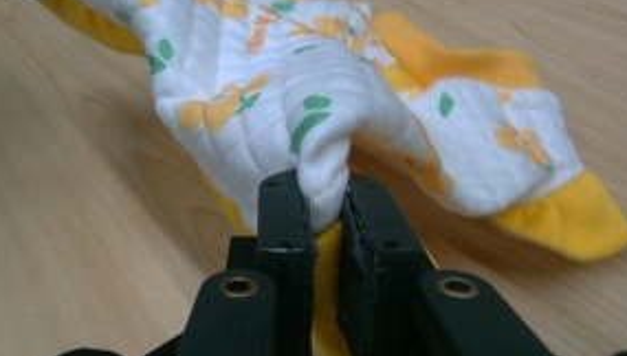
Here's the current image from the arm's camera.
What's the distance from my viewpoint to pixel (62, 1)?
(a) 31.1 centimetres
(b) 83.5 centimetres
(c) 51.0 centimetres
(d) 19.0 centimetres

d

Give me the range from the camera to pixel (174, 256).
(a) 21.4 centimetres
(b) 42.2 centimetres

a

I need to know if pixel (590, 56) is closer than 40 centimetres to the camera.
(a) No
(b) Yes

b

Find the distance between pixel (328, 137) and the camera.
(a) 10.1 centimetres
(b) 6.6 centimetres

a

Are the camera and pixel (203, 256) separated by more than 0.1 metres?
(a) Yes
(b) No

a

